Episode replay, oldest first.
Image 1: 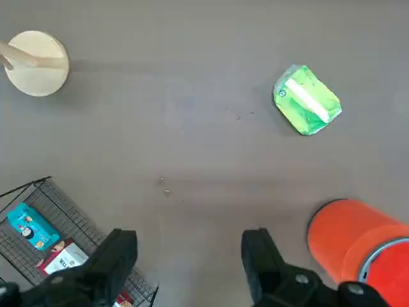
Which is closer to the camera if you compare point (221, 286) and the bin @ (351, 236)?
the bin @ (351, 236)
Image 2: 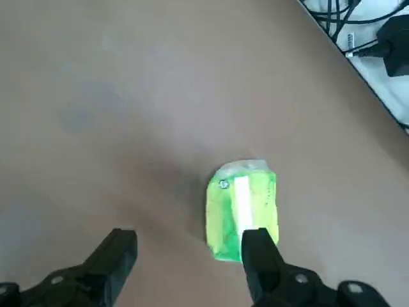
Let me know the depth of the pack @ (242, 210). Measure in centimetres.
about 34.1 centimeters
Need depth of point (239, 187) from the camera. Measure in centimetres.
about 33.6 centimeters
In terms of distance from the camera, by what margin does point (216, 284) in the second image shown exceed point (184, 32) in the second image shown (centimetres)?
about 6.0 centimeters
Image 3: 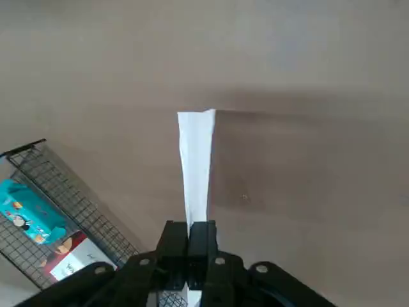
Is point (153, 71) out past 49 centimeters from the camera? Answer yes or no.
no
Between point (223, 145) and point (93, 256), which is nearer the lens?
point (223, 145)
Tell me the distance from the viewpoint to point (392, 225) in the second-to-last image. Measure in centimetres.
about 44.6 centimeters
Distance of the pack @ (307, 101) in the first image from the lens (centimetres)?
about 52.5 centimeters
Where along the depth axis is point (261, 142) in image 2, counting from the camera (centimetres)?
about 39.0 centimeters
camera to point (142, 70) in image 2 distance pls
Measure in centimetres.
about 35.1 centimeters
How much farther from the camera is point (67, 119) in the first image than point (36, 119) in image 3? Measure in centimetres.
22.8 centimeters
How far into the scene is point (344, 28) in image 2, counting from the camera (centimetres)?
about 38.9 centimeters
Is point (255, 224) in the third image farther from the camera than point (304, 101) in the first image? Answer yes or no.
no
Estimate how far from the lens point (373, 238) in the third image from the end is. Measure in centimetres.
about 42.4 centimeters
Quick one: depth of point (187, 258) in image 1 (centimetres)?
about 62.9 centimeters
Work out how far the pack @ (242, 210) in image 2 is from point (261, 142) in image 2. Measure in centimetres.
about 11.3 centimeters
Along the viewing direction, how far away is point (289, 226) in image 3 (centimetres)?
about 33.2 centimeters
